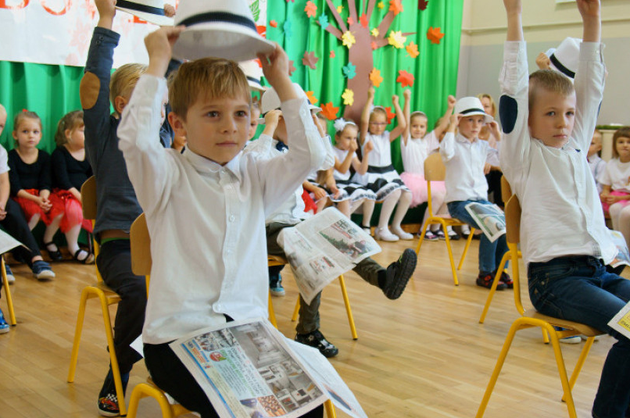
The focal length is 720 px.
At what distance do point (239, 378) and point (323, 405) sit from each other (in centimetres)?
26

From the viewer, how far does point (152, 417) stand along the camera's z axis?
2185mm

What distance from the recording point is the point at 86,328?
3104 millimetres

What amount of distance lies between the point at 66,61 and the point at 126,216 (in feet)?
8.58

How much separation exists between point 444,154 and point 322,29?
199cm

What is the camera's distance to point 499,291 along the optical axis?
161 inches

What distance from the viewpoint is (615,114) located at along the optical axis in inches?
240

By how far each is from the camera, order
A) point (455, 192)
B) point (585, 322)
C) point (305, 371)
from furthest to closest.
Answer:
point (455, 192) → point (585, 322) → point (305, 371)

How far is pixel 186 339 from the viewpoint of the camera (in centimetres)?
134

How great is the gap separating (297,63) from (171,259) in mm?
4505

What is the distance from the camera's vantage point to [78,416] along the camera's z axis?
2150 mm

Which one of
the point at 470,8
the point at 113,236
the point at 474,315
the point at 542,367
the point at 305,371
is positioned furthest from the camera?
the point at 470,8

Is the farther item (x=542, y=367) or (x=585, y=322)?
(x=542, y=367)

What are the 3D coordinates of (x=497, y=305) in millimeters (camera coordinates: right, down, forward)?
(954, 503, 3759)

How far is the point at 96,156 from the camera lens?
2227 millimetres

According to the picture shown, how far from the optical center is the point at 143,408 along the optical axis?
7.44ft

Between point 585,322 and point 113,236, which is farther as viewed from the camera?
point 113,236

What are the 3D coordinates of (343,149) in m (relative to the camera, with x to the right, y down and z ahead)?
(0.23, -0.48, 5.85)

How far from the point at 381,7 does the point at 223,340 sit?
5355 mm

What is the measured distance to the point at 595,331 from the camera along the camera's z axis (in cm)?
188

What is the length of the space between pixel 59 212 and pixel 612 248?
329 centimetres

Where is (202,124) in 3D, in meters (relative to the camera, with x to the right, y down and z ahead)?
(-0.23, -0.17, 1.46)

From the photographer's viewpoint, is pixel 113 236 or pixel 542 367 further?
pixel 542 367
